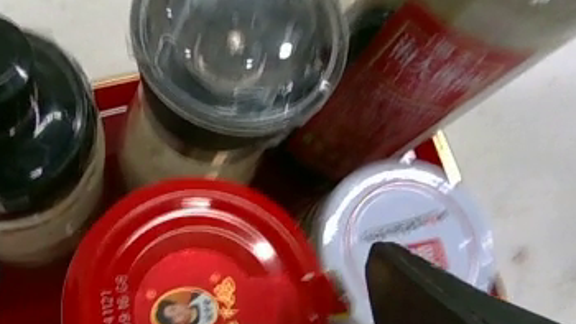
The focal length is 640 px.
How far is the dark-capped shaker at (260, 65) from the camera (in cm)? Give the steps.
Real size ≈ 5.9 cm
Endpoints: (135, 57), (340, 71)
Apparent size = √((340 − 135)² + (71 − 57)²) = 205 px
Distance from the camera = focal length × real size / apparent size = 640 × 5.9 / 205 = 18.4 cm
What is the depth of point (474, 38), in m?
0.166
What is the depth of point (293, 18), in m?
0.184
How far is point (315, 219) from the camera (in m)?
0.218
